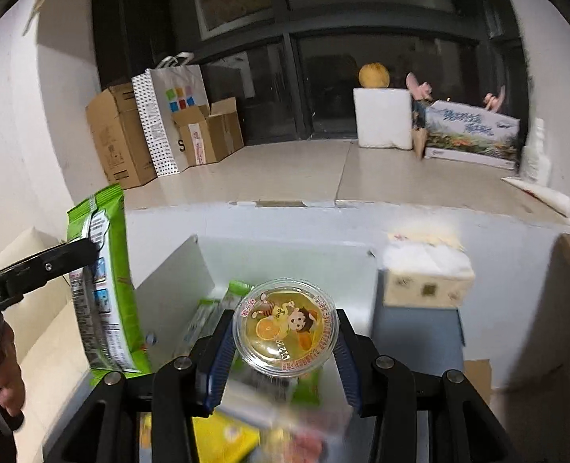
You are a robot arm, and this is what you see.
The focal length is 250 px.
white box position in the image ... [175, 284]
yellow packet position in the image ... [222, 448]
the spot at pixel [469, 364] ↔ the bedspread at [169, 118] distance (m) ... Bedspread not visible
